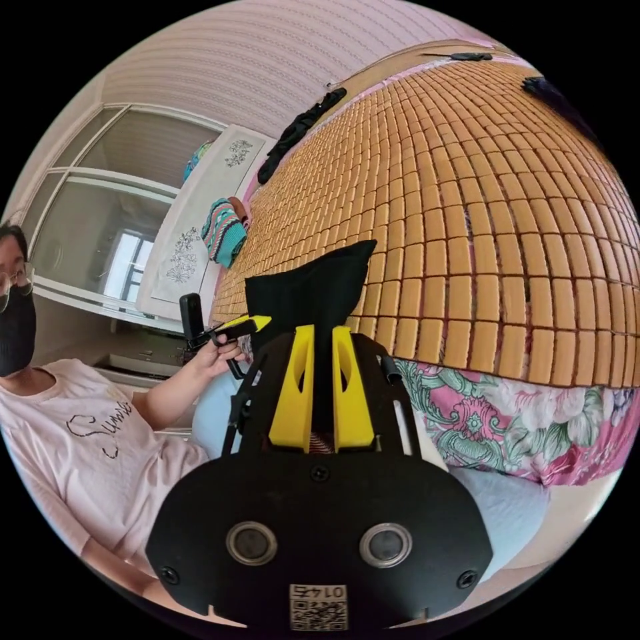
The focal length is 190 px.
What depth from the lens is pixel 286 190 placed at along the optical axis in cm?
48.5

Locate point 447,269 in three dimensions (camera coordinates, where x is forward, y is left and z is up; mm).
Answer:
(132, -107, 48)

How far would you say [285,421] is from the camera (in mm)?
64

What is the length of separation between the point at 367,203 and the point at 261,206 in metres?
0.66

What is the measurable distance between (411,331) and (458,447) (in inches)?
4.34

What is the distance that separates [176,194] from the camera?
80.4 centimetres

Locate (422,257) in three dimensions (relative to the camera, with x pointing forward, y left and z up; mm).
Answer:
(152, -94, 64)

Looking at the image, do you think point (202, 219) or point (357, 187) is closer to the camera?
point (357, 187)

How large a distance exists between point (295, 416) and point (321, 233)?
0.29m

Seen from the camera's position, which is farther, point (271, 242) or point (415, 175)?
point (271, 242)

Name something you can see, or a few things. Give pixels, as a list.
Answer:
- black garment [299,129]
- floral sheet [507,413]
- black pants [313,291]
- person [87,426]

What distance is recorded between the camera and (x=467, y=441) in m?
0.10

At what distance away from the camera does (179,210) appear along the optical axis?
0.84 m

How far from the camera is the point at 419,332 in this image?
0.14m

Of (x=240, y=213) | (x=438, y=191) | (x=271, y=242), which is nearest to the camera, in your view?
(x=438, y=191)

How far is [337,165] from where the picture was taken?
1.007 feet

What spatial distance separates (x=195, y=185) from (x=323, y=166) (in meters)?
1.14

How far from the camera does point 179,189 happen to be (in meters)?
0.81
